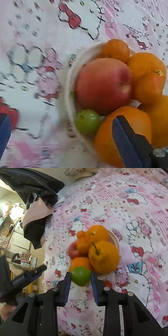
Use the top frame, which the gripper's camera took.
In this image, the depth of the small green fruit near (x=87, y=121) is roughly 8.3in.
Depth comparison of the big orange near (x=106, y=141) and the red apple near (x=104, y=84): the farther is the red apple.
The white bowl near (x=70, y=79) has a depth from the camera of 9.6in.
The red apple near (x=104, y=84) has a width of 3.1in.
